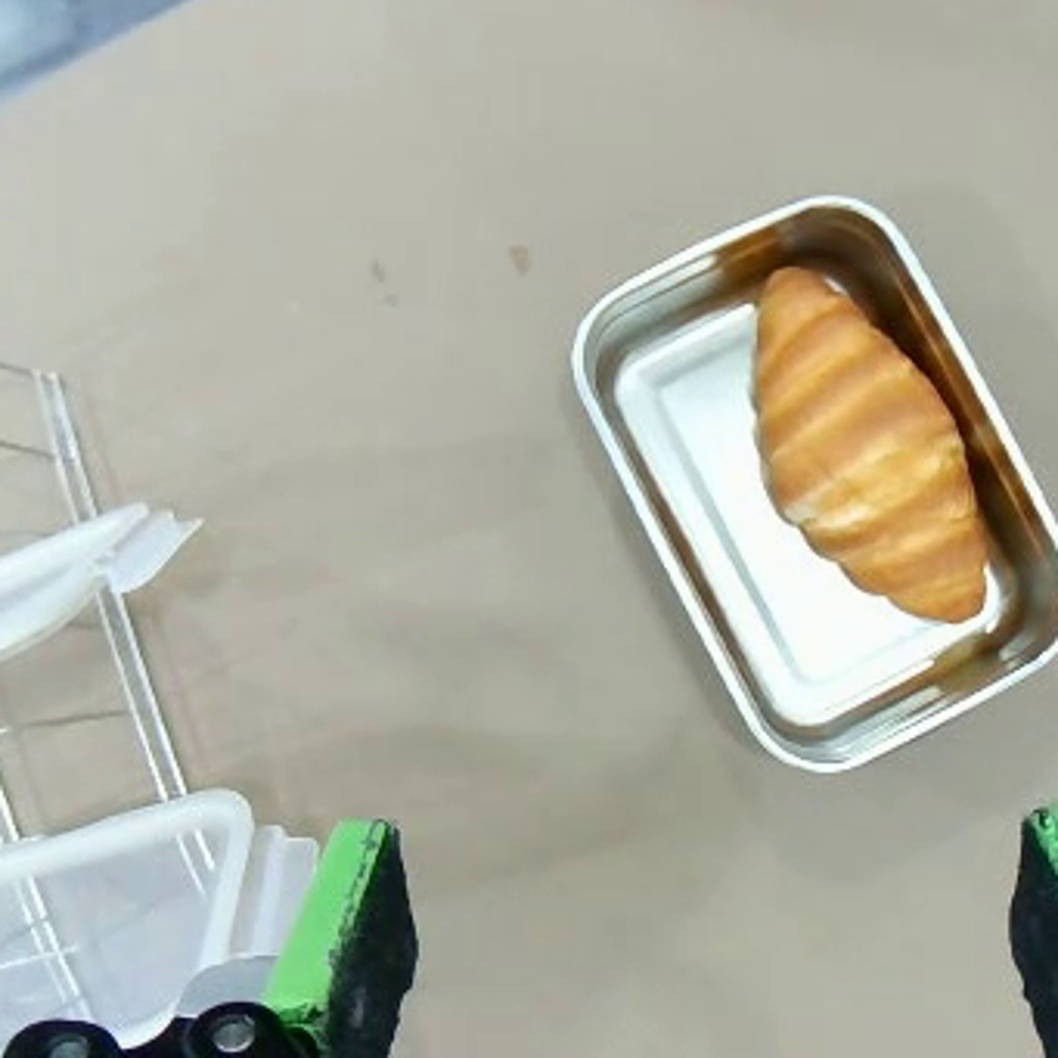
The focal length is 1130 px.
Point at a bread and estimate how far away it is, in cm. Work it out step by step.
Location: (857, 439)
Endpoints: (821, 279), (900, 607)
Apparent size = √((900 − 821)² + (607 − 279)²) = 337 px
Real size ≈ 12.5 cm
Depth = focal length × real size ÷ apparent size = 1130 × 12.5 ÷ 337 = 41.9 cm
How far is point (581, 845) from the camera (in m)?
0.42
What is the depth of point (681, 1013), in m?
0.42
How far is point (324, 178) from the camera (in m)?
0.44
